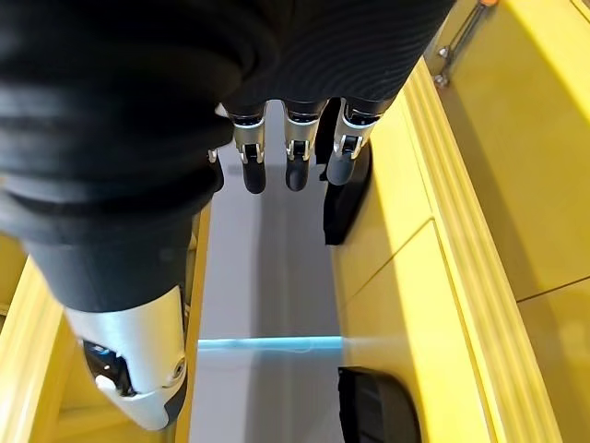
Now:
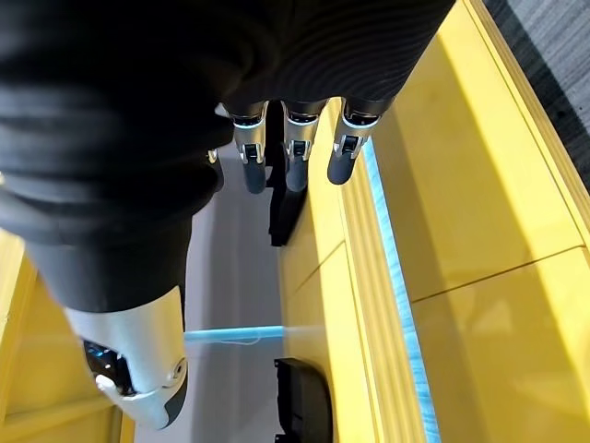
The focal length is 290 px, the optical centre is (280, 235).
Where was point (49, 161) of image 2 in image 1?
on the gripper
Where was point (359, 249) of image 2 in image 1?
[454, 228]
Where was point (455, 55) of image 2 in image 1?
[534, 22]
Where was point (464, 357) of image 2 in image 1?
[570, 374]
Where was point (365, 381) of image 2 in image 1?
[478, 393]
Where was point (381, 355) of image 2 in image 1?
[499, 360]
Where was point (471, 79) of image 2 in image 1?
[558, 45]
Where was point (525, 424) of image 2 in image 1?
out of view
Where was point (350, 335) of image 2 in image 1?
[449, 335]
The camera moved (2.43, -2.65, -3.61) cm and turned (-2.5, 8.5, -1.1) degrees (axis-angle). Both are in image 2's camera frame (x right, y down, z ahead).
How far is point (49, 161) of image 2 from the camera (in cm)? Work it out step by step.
In image 1: it moves with the camera, so can't triangulate
Depth by eye: about 4.7 cm
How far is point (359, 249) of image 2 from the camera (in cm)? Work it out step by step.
In image 1: (454, 228)
Lens distortion: small
Corrected for the turn = (454, 228) rotated by (2.5, -8.5, 1.1) degrees = (400, 219)
Disparity in x = 400 - 359 = 41 px
Pixels from centre = 400 - 280 = 120 px
Depth = (focal length * move right - pixels from centre * move ahead) / disparity = (290 * 2.43 - 120 * (-3.61)) / 41 = (704.7 - (-433.2)) / 41 = 1137.9 / 41 = 27.8 cm
